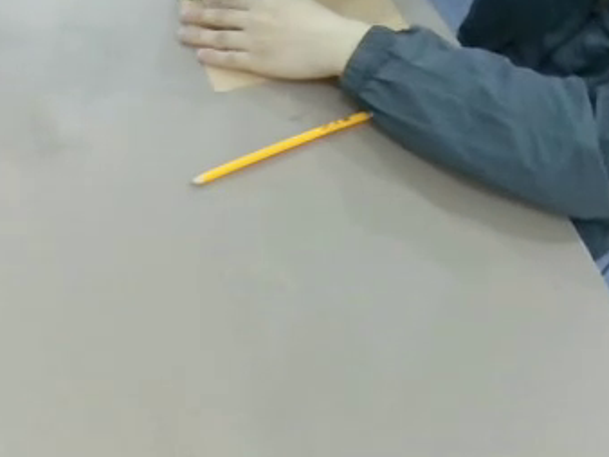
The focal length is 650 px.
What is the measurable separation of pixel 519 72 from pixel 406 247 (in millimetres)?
172

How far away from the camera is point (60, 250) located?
502 mm

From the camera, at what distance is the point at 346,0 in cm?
65.7

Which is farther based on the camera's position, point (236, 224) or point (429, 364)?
point (236, 224)

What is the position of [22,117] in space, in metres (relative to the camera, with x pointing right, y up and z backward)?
(-0.261, 0.108, -0.567)

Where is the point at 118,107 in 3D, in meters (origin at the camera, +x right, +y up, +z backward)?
(-0.169, 0.112, -0.573)

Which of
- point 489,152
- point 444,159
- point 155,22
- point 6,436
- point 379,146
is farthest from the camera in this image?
point 155,22

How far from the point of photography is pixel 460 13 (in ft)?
6.285

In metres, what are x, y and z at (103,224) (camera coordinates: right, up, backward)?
(-0.162, 0.006, -0.514)

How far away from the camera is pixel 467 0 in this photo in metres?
1.952

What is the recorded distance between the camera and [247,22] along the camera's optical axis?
587 millimetres

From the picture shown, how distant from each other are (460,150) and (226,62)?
0.768 ft

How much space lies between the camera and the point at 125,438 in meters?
0.432

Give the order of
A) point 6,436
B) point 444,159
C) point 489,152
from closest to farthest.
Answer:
1. point 6,436
2. point 489,152
3. point 444,159

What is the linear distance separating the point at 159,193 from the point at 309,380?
19.8cm

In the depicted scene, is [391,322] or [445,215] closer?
[391,322]

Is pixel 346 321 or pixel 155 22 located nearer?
pixel 346 321

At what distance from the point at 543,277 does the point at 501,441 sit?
0.144 metres

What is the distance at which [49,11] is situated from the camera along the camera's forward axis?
0.637 m

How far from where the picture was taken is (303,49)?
0.572 meters

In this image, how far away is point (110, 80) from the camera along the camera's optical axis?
1.935 feet

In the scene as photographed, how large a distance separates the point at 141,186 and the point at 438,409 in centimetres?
29.7

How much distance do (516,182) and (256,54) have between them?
10.11 inches
